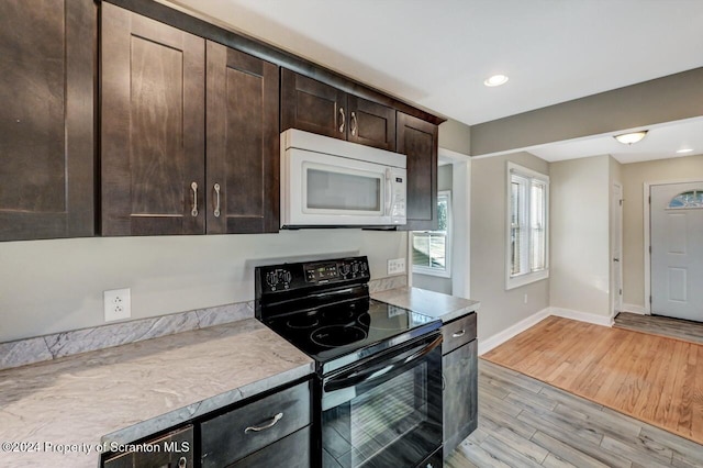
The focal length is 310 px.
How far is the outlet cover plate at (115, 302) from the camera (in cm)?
133.0
